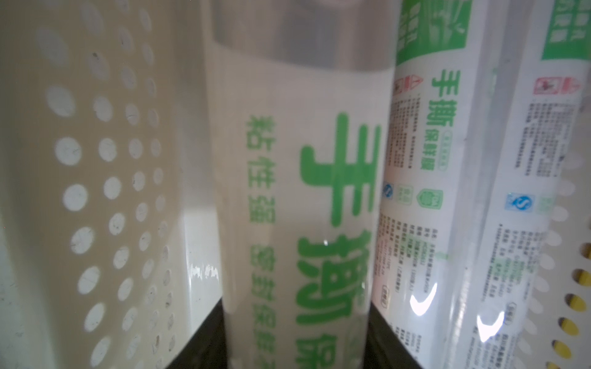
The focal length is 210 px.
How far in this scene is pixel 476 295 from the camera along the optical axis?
4.96 inches

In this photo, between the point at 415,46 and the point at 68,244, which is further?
the point at 415,46

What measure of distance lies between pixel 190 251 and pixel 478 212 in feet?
0.596

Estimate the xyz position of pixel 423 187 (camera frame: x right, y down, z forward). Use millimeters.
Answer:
(67, 2, 108)

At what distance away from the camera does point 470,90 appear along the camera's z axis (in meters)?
0.098

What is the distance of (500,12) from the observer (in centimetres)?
9.3

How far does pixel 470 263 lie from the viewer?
121mm

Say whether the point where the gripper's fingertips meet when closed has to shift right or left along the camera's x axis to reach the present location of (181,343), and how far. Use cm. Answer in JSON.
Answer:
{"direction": "left", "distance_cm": 8.1}

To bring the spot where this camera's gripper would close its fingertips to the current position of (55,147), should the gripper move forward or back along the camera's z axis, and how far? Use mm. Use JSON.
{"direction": "back", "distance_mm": 34}

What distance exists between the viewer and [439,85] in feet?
0.324

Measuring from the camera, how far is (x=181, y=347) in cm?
14.6

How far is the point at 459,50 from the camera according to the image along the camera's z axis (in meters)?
0.094

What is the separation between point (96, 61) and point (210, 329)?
0.093 meters

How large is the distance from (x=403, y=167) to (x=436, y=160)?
0.015m

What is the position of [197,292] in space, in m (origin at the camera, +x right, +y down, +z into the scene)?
(-0.073, 0.076, 0.154)

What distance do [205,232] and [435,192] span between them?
0.145m

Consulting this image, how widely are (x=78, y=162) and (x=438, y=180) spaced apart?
0.149 meters

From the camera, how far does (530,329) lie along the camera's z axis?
12.4 cm

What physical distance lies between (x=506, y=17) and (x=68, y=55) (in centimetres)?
17.2

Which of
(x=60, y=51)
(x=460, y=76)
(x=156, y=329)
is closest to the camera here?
(x=60, y=51)

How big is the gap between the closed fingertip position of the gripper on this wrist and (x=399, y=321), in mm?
73

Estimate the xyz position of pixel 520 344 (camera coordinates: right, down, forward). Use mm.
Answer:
(139, 93, 126)

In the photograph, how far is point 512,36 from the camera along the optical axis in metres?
0.097

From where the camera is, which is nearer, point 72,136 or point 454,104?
point 72,136

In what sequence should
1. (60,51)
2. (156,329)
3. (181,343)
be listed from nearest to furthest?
(60,51), (156,329), (181,343)

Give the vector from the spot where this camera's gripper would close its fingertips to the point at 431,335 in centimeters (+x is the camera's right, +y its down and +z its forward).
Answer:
(8.0, 3.3, 2.5)

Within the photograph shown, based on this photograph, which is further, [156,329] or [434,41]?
[156,329]
